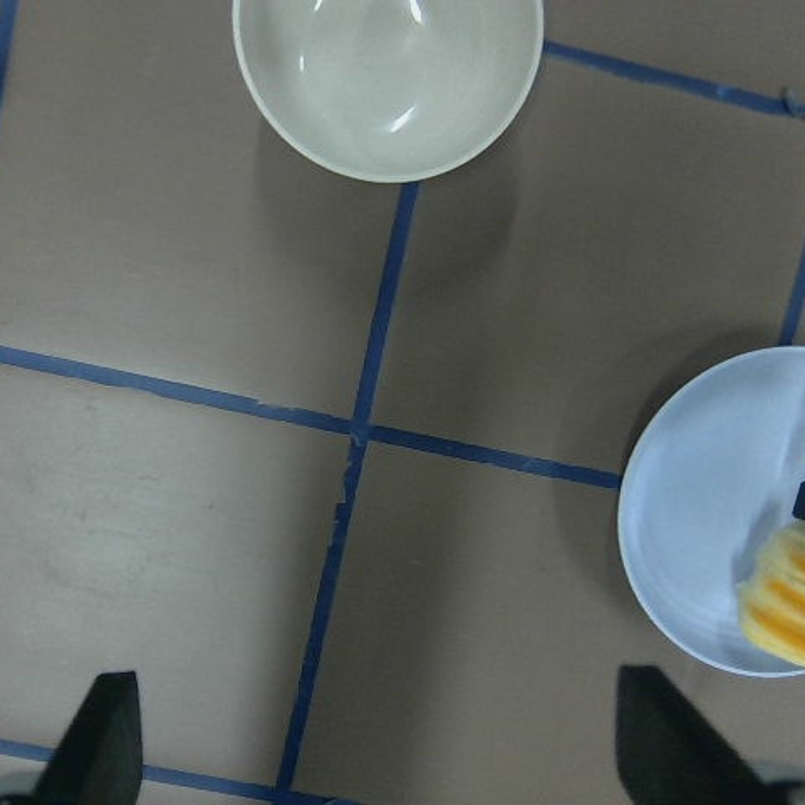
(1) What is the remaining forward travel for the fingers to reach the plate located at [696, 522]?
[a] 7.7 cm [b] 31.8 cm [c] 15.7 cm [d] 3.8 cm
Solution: b
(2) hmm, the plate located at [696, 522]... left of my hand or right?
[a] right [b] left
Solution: a
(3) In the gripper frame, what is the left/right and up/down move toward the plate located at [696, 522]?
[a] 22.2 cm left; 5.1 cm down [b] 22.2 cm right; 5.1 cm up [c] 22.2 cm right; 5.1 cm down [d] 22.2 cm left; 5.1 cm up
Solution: c
